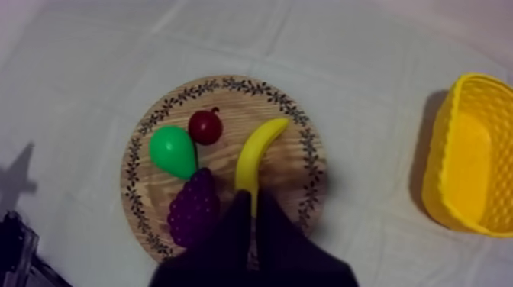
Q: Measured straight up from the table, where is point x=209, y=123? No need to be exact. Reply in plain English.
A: Measured up from the table, point x=209, y=123 is at 4 centimeters.
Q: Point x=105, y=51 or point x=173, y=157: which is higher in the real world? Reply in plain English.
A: The one that's higher is point x=173, y=157.
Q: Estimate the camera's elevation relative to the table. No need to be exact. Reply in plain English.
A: The camera is 41 centimeters above the table.
